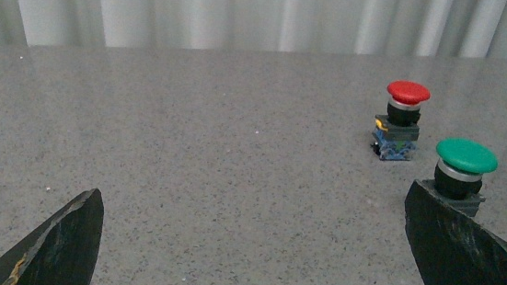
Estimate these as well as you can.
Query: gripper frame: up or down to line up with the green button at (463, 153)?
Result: Move down.
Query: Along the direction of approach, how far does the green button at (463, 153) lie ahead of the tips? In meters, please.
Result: 0.136 meters from the fingertips.
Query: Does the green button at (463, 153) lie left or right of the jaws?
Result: That's right.
